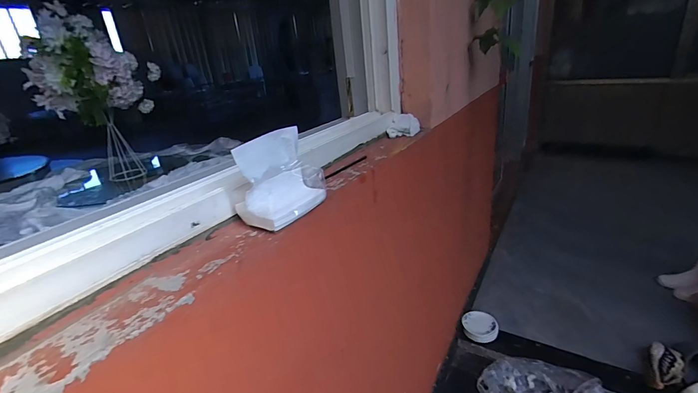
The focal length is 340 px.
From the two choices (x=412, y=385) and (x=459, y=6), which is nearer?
(x=459, y=6)

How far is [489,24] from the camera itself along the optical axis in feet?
3.802

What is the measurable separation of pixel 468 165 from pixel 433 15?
32.69 inches

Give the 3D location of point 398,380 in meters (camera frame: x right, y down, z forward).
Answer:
(0.211, 0.779, 1.455)

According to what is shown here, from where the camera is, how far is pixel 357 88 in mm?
1083

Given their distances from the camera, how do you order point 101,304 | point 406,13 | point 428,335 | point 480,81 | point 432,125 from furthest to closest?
point 428,335 > point 480,81 > point 432,125 > point 406,13 > point 101,304

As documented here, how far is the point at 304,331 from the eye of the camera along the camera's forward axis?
1.354 metres

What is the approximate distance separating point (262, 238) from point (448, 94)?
2.822 ft

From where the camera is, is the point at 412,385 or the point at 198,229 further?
the point at 412,385

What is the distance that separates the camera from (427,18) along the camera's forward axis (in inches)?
35.36

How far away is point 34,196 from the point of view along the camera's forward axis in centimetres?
190.4

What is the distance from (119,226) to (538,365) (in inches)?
63.61

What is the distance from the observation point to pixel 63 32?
1.591 meters

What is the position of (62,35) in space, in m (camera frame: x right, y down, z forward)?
(-1.323, -0.742, 1.584)

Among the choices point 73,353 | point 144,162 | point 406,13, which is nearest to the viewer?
point 73,353

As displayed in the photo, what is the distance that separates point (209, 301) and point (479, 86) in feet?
4.368

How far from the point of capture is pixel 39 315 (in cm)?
35.9

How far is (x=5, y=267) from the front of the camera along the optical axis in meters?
0.363

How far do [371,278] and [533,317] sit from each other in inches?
34.21

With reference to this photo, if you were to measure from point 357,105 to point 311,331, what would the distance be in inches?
34.93

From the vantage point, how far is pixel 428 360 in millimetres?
1536

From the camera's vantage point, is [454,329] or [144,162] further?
[144,162]

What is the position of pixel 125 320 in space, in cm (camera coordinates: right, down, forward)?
(-24.0, 13.3, 36.8)
